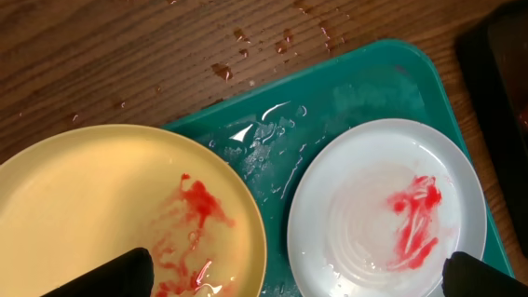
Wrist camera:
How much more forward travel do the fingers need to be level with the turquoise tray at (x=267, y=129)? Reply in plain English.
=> Something like 16.2 cm.
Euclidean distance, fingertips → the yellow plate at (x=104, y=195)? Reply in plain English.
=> That's about 17.6 cm.
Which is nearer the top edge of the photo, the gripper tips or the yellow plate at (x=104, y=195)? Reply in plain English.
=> The yellow plate at (x=104, y=195) is nearer the top of the photo than the gripper tips.
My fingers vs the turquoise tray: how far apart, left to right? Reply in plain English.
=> My estimate is 2.5 cm left.
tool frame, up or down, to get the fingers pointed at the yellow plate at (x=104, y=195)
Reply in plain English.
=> Move the gripper down.
